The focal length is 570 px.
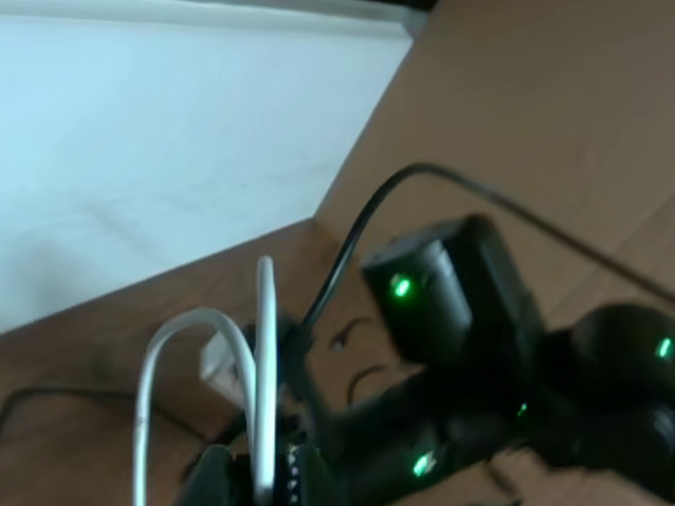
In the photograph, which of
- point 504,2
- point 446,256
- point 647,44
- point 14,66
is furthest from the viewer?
point 504,2

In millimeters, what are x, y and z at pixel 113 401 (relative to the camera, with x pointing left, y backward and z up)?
(241, -584, -159)

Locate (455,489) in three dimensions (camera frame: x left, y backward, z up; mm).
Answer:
(-149, -748, -304)

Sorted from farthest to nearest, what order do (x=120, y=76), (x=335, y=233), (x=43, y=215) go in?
(x=335, y=233) → (x=43, y=215) → (x=120, y=76)

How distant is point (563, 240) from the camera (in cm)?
85.2

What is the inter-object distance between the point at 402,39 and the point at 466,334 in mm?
690

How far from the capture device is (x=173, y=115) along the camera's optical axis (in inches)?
22.28

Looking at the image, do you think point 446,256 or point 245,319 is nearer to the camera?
point 446,256

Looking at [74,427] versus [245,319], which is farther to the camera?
[245,319]

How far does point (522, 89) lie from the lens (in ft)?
2.760

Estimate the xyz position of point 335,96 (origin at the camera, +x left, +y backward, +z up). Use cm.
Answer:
(0.6, -82.6, 22.1)

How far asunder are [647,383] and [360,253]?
0.807m

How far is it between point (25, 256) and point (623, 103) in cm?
73.8

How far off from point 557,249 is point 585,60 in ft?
0.845

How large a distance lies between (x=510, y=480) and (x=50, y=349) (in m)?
0.630

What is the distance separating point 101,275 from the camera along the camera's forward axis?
2.148ft

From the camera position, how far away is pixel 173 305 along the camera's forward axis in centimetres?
73.7

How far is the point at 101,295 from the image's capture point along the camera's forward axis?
683 mm

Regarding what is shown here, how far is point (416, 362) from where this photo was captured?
29.6 cm

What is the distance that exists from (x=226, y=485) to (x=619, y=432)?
221mm

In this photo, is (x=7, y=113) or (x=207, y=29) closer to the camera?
(x=7, y=113)

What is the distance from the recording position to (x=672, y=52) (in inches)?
29.35

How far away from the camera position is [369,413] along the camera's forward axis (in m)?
0.307
